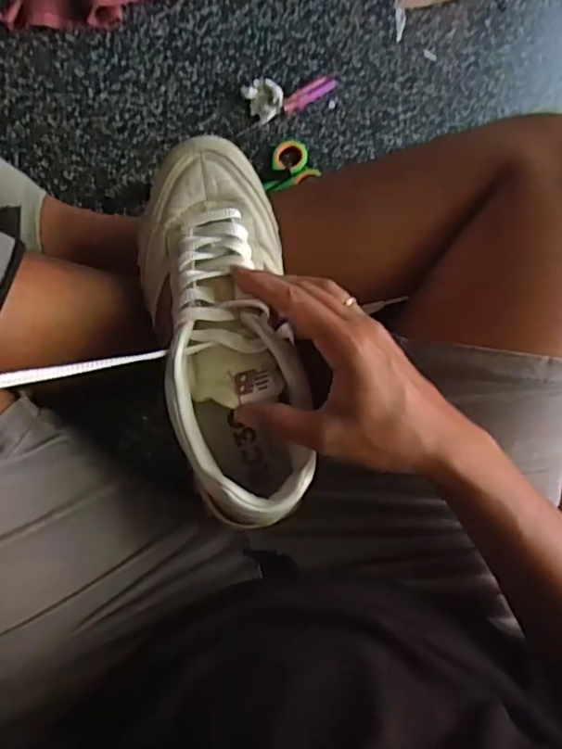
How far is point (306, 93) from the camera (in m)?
0.583
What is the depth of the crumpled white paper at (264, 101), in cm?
58.0
